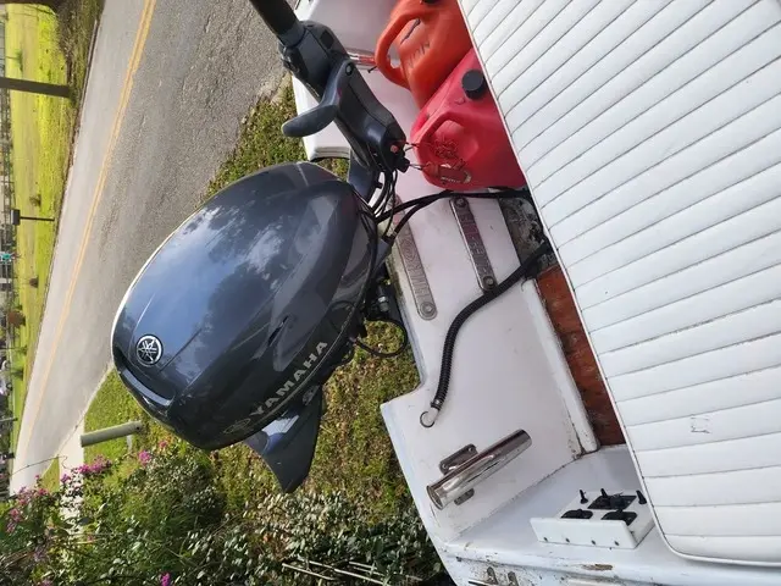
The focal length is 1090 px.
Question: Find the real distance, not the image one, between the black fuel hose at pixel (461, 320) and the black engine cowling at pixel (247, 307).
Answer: 0.42 metres

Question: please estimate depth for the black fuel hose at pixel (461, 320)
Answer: 1.86 metres

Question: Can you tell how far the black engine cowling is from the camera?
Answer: 1.59 metres

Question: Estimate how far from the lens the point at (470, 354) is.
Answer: 1.85 metres

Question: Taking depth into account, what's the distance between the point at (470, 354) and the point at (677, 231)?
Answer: 0.62 metres

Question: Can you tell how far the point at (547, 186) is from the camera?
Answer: 1.44 metres

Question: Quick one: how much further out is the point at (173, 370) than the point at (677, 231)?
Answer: 0.30 metres

